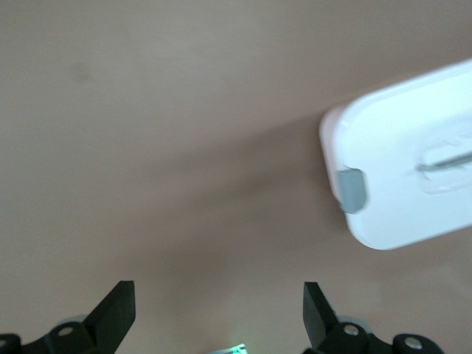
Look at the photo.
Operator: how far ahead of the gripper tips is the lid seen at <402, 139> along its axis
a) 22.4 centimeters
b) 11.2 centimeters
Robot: a)
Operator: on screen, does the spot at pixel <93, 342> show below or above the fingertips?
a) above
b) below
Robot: b)
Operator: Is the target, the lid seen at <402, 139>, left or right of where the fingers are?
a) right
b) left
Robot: a)
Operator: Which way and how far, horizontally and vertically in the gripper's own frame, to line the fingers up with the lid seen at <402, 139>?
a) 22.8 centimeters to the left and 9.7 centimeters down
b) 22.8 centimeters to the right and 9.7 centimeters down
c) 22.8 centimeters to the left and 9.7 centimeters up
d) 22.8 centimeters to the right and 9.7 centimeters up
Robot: d)
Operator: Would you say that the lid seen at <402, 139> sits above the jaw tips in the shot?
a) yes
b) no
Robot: a)
